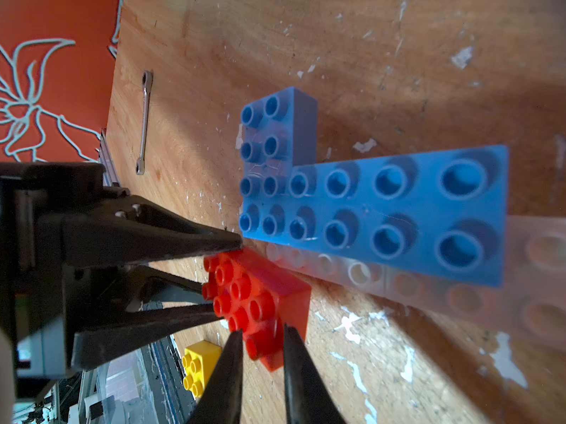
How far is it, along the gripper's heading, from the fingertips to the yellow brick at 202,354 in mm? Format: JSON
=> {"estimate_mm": 65}
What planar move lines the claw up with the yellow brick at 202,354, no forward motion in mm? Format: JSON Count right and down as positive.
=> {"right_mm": -52, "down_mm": 105}
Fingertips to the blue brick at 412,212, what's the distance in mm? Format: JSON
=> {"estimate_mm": 70}
